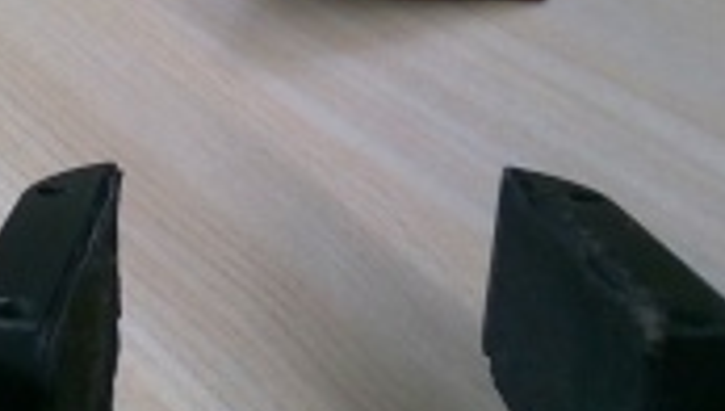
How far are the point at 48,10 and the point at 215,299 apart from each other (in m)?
0.070

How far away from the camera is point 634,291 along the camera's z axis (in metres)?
0.078

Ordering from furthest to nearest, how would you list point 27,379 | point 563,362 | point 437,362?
1. point 437,362
2. point 563,362
3. point 27,379

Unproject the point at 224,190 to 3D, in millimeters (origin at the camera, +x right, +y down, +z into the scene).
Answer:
(-25, -3, 161)

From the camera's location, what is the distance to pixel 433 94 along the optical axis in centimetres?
16.3

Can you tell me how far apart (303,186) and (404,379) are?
37mm

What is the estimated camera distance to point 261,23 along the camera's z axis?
17.0 centimetres

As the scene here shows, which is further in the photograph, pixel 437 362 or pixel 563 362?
pixel 437 362

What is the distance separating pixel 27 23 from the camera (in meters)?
0.174

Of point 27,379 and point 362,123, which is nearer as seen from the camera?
point 27,379

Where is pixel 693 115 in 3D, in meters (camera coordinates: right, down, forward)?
(0.053, -0.015, 0.160)

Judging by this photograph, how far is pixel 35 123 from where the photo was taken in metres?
0.167

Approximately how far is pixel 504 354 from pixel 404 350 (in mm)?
49

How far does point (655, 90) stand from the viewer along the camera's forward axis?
0.161 m

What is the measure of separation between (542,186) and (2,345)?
0.057 meters

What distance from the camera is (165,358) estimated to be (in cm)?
15.3

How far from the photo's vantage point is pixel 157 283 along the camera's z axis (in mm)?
157

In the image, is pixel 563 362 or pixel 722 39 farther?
pixel 722 39

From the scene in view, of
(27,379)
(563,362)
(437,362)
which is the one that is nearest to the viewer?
(27,379)

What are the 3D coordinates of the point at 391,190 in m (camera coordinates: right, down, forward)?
(0.004, -0.003, 0.159)

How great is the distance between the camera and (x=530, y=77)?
16.3 cm

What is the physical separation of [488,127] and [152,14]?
0.067 m
